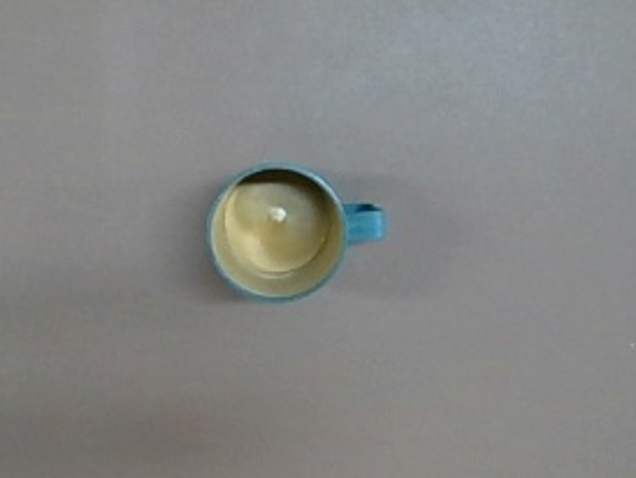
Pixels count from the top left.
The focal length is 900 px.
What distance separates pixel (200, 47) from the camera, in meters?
0.611
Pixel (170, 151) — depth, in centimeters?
61.8
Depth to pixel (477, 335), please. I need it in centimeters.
63.5
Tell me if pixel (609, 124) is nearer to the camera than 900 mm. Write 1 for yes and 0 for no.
1
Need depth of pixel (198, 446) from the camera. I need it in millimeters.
639
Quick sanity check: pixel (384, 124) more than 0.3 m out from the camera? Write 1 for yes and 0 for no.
1
